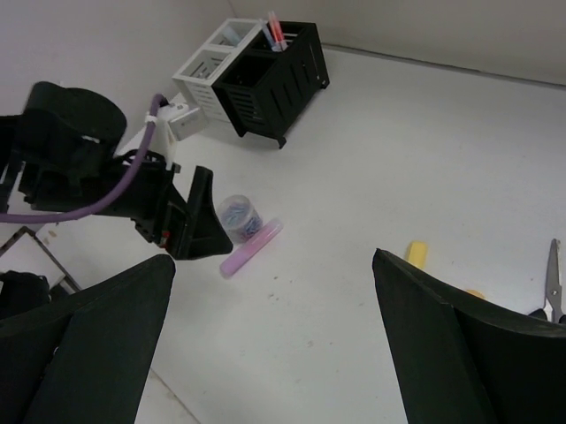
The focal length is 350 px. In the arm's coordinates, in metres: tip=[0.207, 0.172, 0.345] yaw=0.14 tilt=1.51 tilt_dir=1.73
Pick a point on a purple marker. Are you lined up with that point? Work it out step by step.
Purple marker: pixel (246, 251)
Going straight down, the gripper lands at: (363, 389)
Offset right in the image ≈ -0.149 m
Offset up in the image ≈ 0.200 m
Image right, in the arm's axes = (cos(yaw), sin(yaw)) = (cos(0.14), sin(0.14)) = (0.990, 0.140)
Image up, in the arm's axes = (-sin(yaw), cos(yaw)) = (-0.140, 0.990)
Move = offset right × image right + offset up × image up = -0.149 × (0.990, 0.140) + 0.200 × (-0.140, 0.990) = (-0.176, 0.177) m
Goal = tip + move = (0.207, 0.172) + (-0.176, 0.177) = (0.031, 0.349) m
Distance to move = √((-0.176)² + 0.177²) = 0.250 m
Lined up (within 0.02 m)? 0.250 ≥ 0.02, so no
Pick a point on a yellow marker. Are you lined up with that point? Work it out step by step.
Yellow marker: pixel (417, 251)
Going straight down, the gripper lands at: (363, 389)
Offset right in the image ≈ 0.095 m
Offset up in the image ≈ 0.155 m
Image right, in the arm's axes = (cos(yaw), sin(yaw)) = (cos(0.14), sin(0.14)) = (0.990, 0.140)
Image up, in the arm's axes = (-sin(yaw), cos(yaw)) = (-0.140, 0.990)
Move = offset right × image right + offset up × image up = 0.095 × (0.990, 0.140) + 0.155 × (-0.140, 0.990) = (0.072, 0.167) m
Goal = tip + move = (0.207, 0.172) + (0.072, 0.167) = (0.279, 0.339) m
Distance to move = √(0.072² + 0.167²) = 0.182 m
Lined up (within 0.02 m)? 0.182 ≥ 0.02, so no
